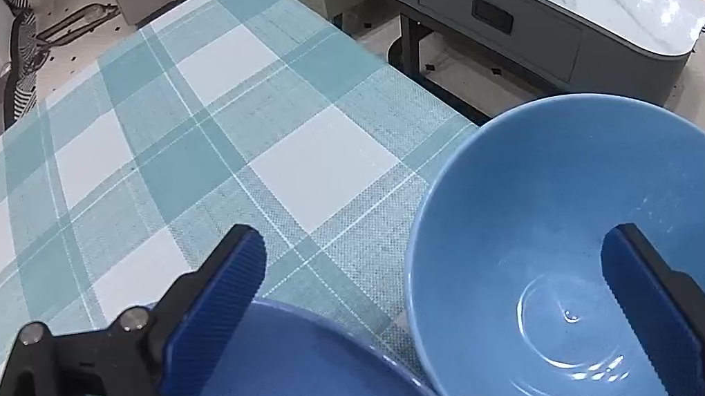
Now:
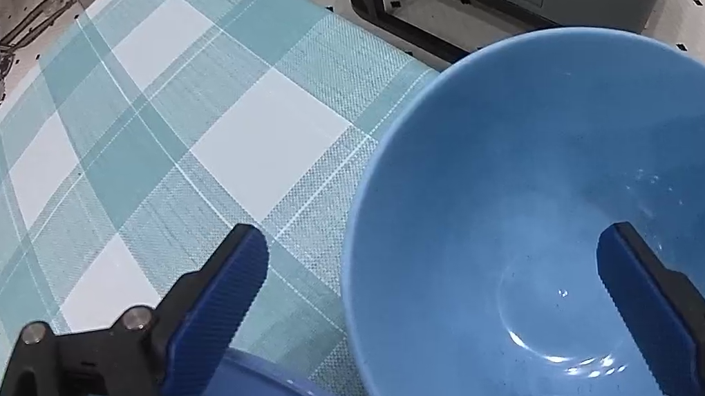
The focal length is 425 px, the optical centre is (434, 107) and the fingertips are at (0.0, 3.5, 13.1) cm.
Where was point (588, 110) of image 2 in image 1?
[609, 164]
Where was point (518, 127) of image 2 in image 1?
[552, 172]
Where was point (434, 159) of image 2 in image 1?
[475, 196]
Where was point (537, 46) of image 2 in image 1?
[568, 106]
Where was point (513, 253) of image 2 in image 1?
[535, 277]
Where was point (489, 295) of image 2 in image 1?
[511, 311]
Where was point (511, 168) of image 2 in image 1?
[541, 205]
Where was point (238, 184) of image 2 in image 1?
[292, 199]
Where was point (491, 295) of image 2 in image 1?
[512, 311]
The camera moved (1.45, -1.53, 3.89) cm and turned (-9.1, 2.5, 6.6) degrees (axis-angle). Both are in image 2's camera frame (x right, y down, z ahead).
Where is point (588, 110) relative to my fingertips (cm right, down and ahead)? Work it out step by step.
Same point in image 1: (609, 164)
Lens distortion: small
Corrected for the turn = (609, 164) rotated by (9.1, -2.5, -6.6) degrees = (588, 77)
Shift in y = 77 - 110 = -33 px
Pixels from centre = 77 - 107 = -30 px
Depth = (focal length × move down - pixels from centre × move ahead) / shift = (425 × (-1.53) - (-30) × 3.89) / (-33) = (-650.25 - (-116.7)) / (-33) = -533.55 / (-33) = 16.2 cm
Right of the camera ≈ 6.2 cm
Down from the camera ≈ 0.1 cm
Offset = (right, down, depth) - fingertips = (6.2, 0.1, 16.2) - (0.0, 3.5, 13.1) = (6.2, -3.4, 3.1) cm
Would closing now pinch that exact spot? no
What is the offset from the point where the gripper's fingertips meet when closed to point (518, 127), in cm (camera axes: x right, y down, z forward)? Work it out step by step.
Same point in image 1: (552, 172)
Lens distortion: small
Corrected for the turn = (552, 172) rotated by (9.1, -2.5, -6.6) degrees = (534, 91)
Shift in y = 91 - 127 = -36 px
Pixels from centre = 91 - 107 = -16 px
Depth = (focal length × move down - pixels from centre × move ahead) / shift = (425 × (-1.53) - (-16) × 3.89) / (-36) = (-650.25 - (-62.24)) / (-36) = -588.01 / (-36) = 16.3 cm
Right of the camera = (x - centre x) × depth / focal length = (518 - 434) × 16.3 / 425 = 3.2 cm
Down from the camera = (y - centre y) × depth / focal length = (127 - 107) × 16.3 / 425 = 0.8 cm
Offset = (right, down, depth) - fingertips = (3.2, 0.8, 16.3) - (0.0, 3.5, 13.1) = (3.2, -2.7, 3.2) cm
Would closing now pinch that exact spot? no
